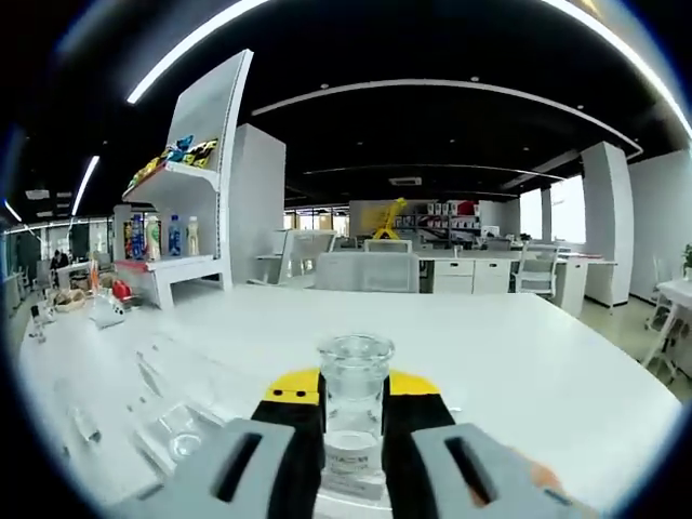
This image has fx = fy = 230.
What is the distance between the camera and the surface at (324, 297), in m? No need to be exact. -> About 0.8 m.
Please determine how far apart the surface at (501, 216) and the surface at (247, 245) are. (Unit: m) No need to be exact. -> About 5.7 m.
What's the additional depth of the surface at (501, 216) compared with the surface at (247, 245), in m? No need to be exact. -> About 2.3 m.
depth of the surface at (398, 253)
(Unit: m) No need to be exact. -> About 1.0 m.
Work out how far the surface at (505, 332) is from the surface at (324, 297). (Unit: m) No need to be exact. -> About 0.6 m.
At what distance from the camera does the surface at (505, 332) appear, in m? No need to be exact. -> About 0.5 m.
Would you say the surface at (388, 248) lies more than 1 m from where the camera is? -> Yes.
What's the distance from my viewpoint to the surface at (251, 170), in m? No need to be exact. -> About 2.7 m.
